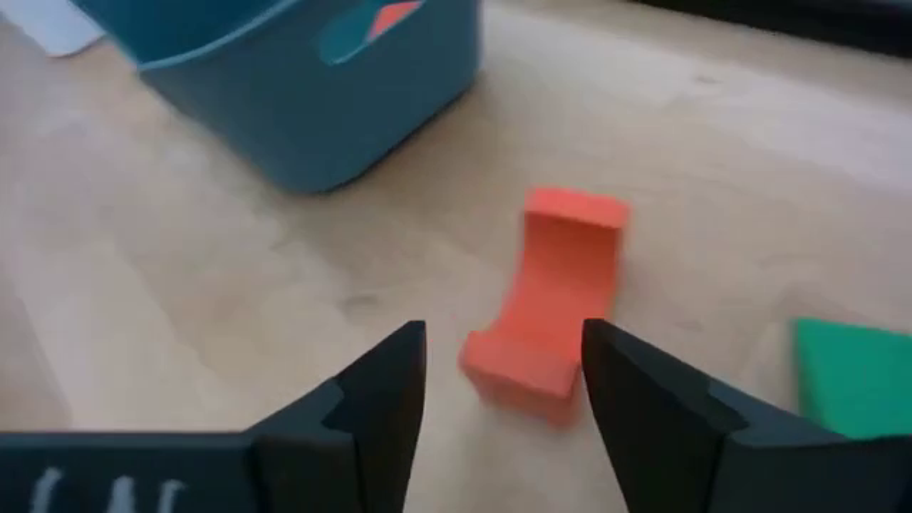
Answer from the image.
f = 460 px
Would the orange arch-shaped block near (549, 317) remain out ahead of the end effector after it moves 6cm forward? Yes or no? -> No
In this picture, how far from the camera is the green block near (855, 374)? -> Roughly 10.9cm
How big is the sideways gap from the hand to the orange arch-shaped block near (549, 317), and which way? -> Right: 1.6cm
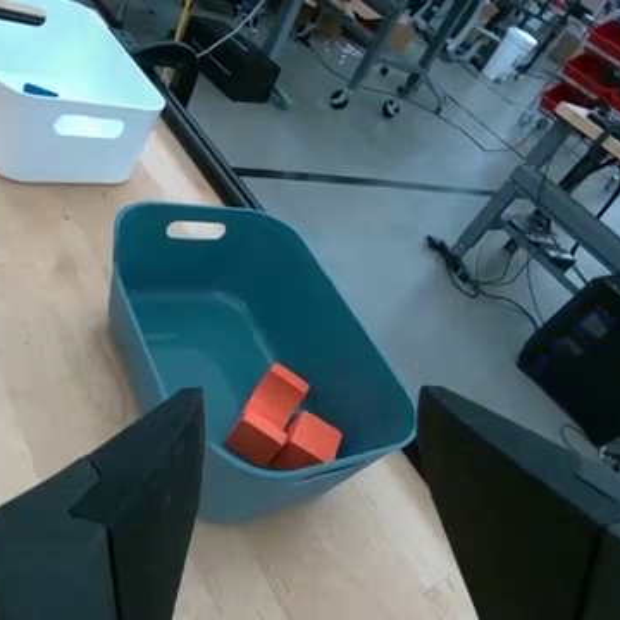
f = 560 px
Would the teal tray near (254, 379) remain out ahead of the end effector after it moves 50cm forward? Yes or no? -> No
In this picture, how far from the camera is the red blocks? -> Roughly 35.6cm
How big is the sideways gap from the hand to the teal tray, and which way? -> Left: 1.1cm
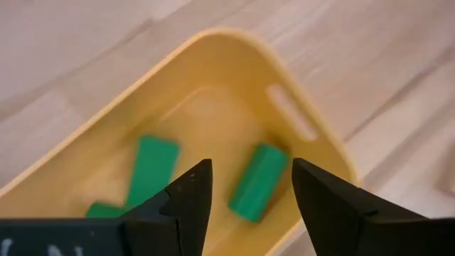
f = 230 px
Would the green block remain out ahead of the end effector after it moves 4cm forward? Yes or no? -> Yes
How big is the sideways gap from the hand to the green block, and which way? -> Right: 1.4cm
